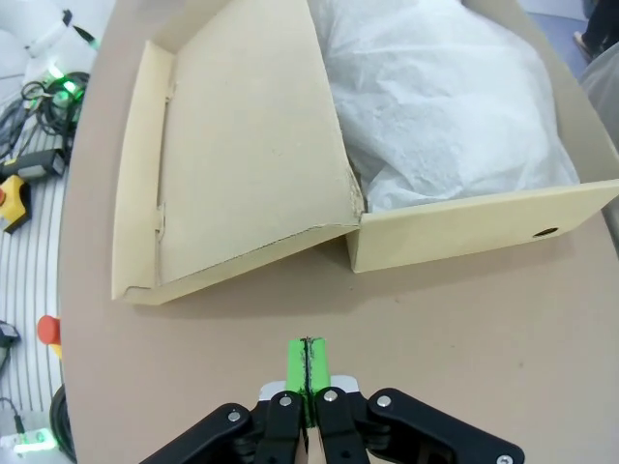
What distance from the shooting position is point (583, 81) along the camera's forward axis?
36.8 cm

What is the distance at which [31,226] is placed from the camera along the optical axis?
513 millimetres

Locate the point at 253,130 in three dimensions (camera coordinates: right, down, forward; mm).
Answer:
(-40, -82, 250)

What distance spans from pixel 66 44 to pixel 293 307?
2.375 ft

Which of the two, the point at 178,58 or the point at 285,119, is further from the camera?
the point at 178,58

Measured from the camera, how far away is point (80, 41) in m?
0.581

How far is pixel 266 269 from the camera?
0.301m

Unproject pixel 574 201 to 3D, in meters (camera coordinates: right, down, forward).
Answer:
(0.181, -0.026, 0.189)

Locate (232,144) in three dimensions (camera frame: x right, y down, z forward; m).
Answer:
(-0.059, -0.076, 0.266)

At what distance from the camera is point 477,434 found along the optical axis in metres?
0.077

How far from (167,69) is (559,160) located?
443 millimetres

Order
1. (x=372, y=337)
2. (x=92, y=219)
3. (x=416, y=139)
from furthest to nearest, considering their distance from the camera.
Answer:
(x=92, y=219) > (x=372, y=337) > (x=416, y=139)

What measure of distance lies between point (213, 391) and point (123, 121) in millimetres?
336

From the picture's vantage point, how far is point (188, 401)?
0.271m

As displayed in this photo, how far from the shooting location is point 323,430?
8.4cm

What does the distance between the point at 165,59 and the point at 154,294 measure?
0.312 metres

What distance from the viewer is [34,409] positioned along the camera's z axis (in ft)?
1.307

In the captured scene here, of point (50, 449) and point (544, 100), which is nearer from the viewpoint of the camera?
point (544, 100)

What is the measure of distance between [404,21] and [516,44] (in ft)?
0.350

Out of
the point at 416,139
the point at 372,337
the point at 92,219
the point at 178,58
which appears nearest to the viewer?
the point at 416,139

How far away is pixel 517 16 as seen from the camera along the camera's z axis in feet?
0.808

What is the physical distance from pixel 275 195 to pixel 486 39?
9.27 inches

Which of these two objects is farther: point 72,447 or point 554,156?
point 72,447
